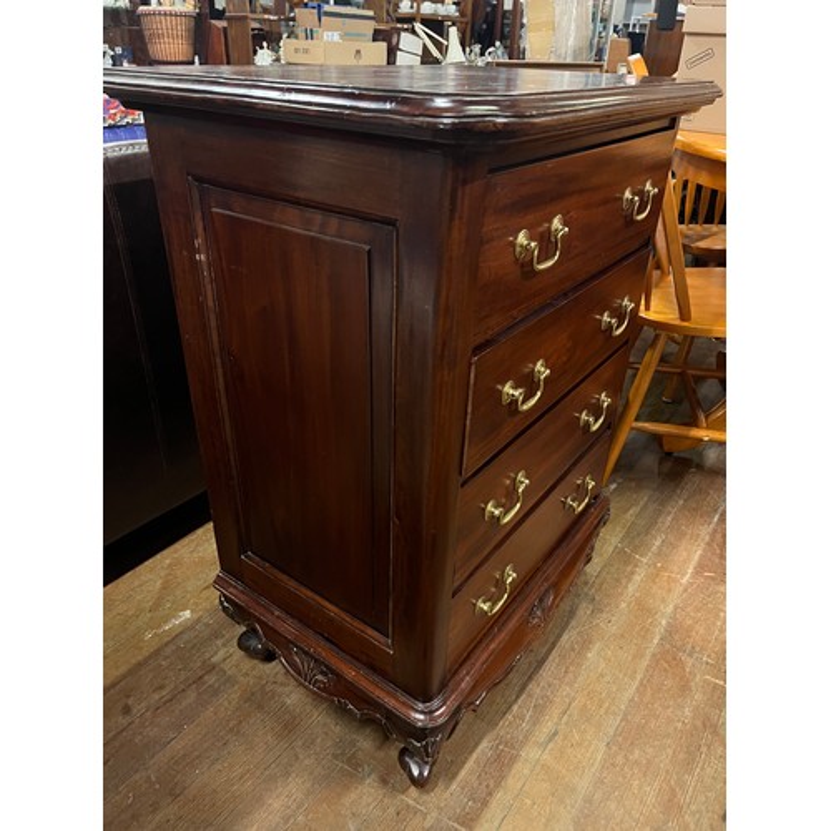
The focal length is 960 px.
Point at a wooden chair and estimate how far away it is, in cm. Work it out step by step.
Position in the image: (680, 323)
Edges: (667, 449), (723, 163)
Apparent size = √((723 − 667)² + (449 − 163)²) = 291 px
Actual size ≈ 58.9 cm
Depth = focal length × actual size / apparent size = 960 × 58.9 / 291 = 194.3 cm
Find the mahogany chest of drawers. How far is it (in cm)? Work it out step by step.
Position in the image: (404, 351)
Edges: (404, 770), (409, 67)
Apparent size = √((409 − 404)² + (770 − 67)²) = 703 px
Actual size ≈ 90.1 cm
Depth = focal length × actual size / apparent size = 960 × 90.1 / 703 = 123.0 cm
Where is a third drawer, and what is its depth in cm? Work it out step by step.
Position in the image: (534, 464)
Edges: (454, 584), (627, 351)
Apparent size = √((627 − 454)² + (584 − 351)²) = 290 px
Actual size ≈ 41.5 cm
Depth = focal length × actual size / apparent size = 960 × 41.5 / 290 = 137.4 cm
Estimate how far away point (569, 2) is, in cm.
219.6
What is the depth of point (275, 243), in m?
1.179
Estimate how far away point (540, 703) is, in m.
1.548
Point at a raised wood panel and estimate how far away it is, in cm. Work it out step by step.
Position in the image: (306, 389)
Edges: (280, 203), (346, 612)
Apparent size = √((346 − 280)² + (612 − 203)²) = 414 px
Actual size ≈ 53.9 cm
Depth = focal length × actual size / apparent size = 960 × 53.9 / 414 = 125.0 cm
